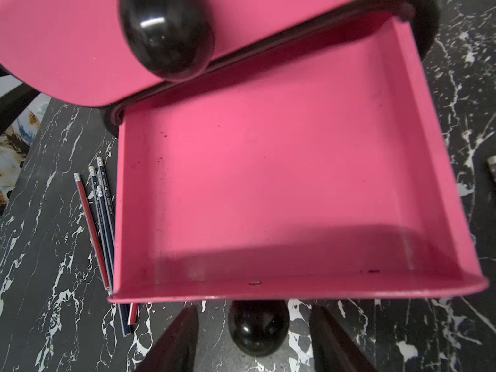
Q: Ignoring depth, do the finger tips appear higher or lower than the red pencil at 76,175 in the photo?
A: lower
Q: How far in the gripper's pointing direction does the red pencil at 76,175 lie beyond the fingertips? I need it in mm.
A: roughly 243 mm
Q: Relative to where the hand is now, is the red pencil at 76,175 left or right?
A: left
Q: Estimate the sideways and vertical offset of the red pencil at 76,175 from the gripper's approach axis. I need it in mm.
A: left 275 mm; down 34 mm
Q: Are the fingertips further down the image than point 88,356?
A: no
